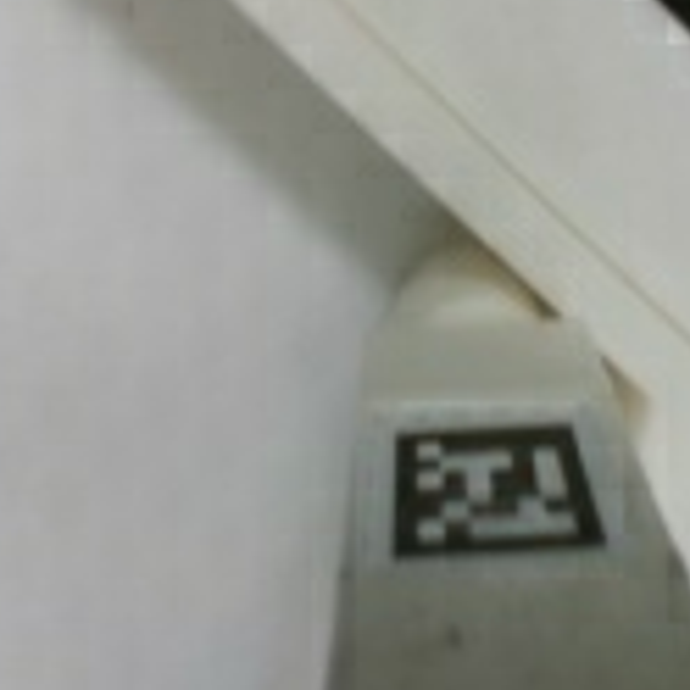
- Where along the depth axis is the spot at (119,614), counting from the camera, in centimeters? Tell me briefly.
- 15.8 cm.
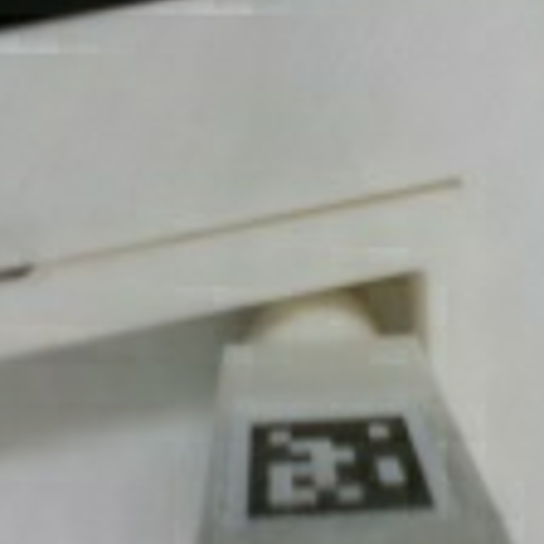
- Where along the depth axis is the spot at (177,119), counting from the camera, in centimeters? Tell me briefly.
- 11.9 cm.
